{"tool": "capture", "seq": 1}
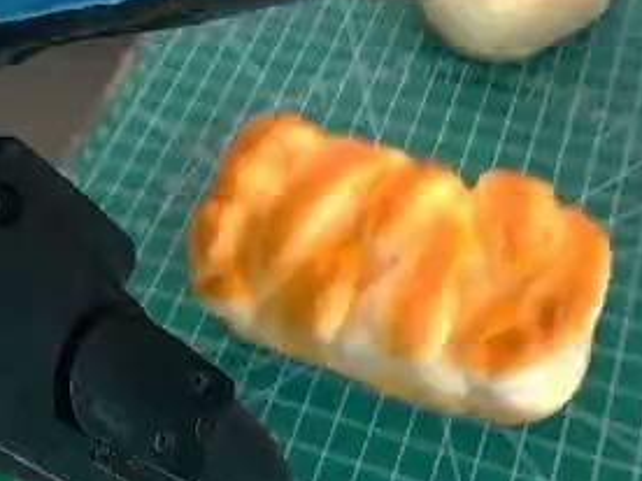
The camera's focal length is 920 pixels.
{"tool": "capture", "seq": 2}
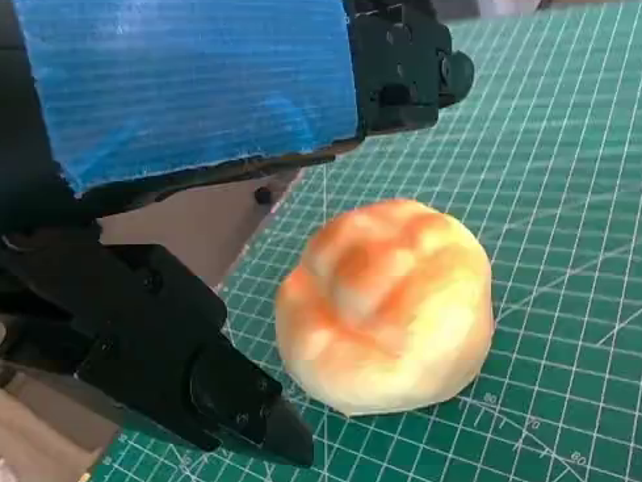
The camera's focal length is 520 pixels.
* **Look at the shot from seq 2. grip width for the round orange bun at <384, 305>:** 2.9 in
